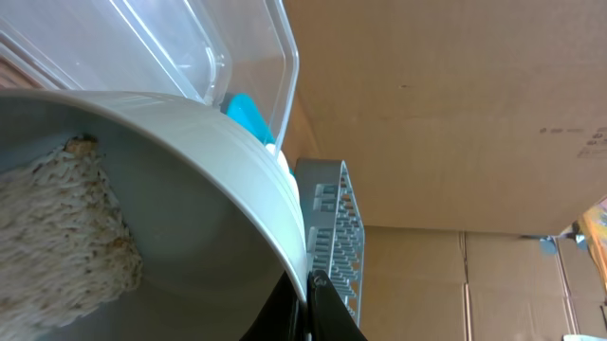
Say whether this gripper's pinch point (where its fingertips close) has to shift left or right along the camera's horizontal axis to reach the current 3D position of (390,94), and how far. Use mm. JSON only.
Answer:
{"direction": "right", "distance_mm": 185}

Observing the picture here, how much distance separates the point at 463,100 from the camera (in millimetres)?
644

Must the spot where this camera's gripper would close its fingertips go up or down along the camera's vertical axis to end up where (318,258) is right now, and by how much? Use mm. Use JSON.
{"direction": "down", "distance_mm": 129}

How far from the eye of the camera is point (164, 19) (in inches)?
11.85

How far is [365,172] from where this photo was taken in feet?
3.044

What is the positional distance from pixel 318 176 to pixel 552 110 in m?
0.500

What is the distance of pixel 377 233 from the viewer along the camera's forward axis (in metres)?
1.291

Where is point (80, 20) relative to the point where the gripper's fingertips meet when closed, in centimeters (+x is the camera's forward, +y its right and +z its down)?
(12.7, -16.3, -14.4)

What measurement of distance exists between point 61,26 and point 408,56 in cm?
53.0

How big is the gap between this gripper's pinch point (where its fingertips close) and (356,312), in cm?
93.9

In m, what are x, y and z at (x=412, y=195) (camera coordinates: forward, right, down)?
(0.998, 0.349, 0.079)

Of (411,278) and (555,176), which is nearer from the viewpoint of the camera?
(555,176)

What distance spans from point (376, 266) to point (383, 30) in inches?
36.67

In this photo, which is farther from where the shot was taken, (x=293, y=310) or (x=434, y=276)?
(x=434, y=276)

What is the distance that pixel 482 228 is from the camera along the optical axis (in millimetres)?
1113

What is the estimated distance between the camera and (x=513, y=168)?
802 mm

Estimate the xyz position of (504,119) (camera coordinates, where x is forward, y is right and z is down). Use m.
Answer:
(0.668, 0.437, -0.113)

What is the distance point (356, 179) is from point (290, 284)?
905 mm

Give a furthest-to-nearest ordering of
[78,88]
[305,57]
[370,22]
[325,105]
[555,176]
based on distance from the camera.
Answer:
[555,176] → [325,105] → [305,57] → [370,22] → [78,88]

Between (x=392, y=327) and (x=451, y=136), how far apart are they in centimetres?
72.9

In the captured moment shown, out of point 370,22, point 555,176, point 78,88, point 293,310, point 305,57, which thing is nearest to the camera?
point 293,310

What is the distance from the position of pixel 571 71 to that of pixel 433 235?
0.811 meters

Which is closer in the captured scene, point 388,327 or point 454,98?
point 454,98

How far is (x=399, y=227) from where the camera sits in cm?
125.0

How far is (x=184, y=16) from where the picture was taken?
0.326 meters

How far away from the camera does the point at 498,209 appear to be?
0.988 metres

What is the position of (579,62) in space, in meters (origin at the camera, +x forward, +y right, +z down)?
(0.530, 0.479, -0.190)
